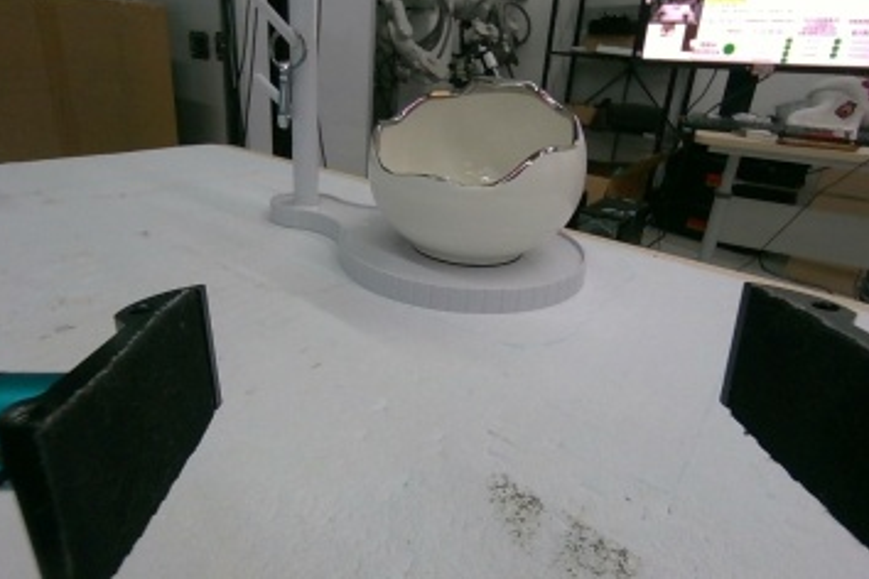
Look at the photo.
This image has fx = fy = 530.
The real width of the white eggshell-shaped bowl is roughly 126 millimeters.
